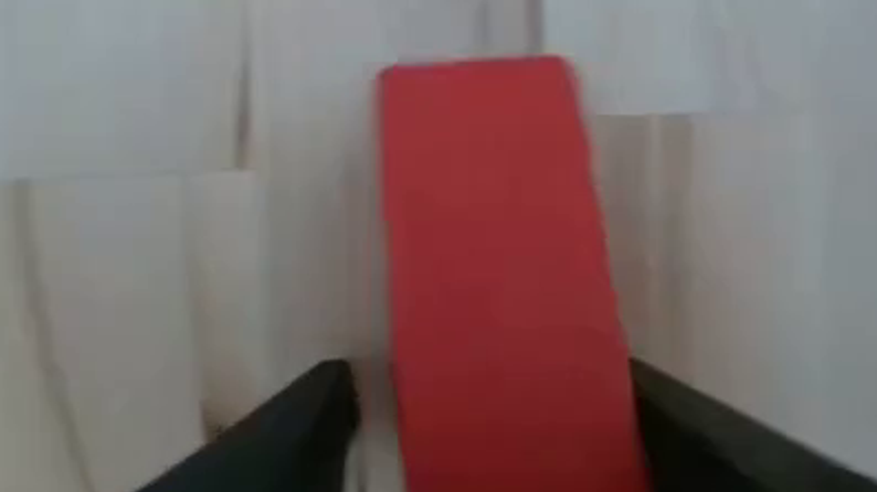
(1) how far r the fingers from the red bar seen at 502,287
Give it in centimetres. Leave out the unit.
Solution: 3.6
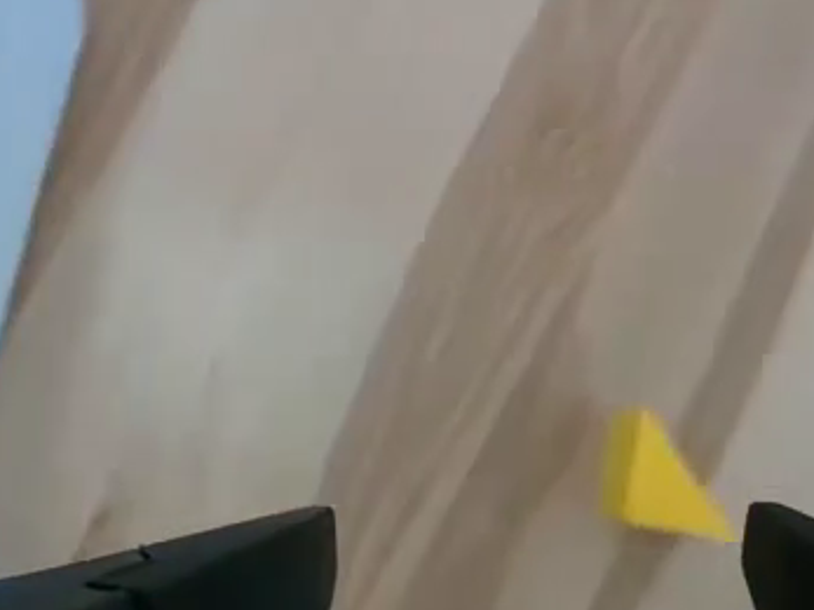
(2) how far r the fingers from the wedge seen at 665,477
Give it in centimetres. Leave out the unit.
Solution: 9.1
